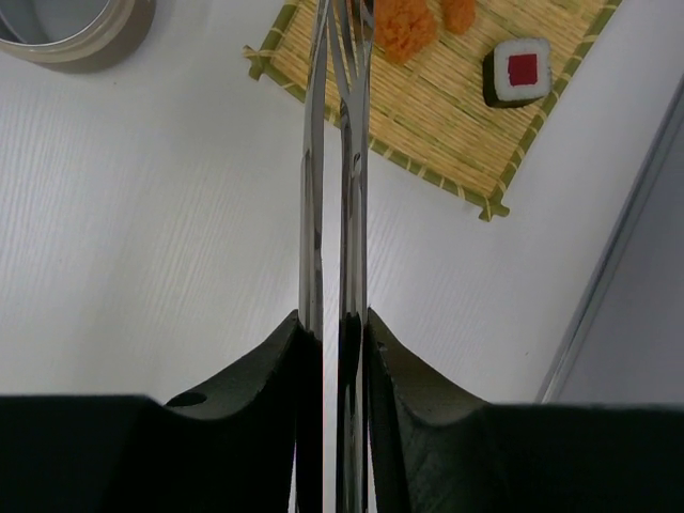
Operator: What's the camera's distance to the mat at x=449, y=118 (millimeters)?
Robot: That's 319 mm.
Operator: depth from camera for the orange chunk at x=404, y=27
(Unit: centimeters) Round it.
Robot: About 28 cm from the camera.
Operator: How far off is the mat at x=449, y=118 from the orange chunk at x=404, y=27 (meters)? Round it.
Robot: They're about 0.08 m apart.
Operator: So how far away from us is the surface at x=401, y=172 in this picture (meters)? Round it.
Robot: It's about 0.33 m away.
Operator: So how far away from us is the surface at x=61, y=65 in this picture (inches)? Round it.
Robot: Close to 11 in.
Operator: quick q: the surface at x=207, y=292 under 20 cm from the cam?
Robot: no
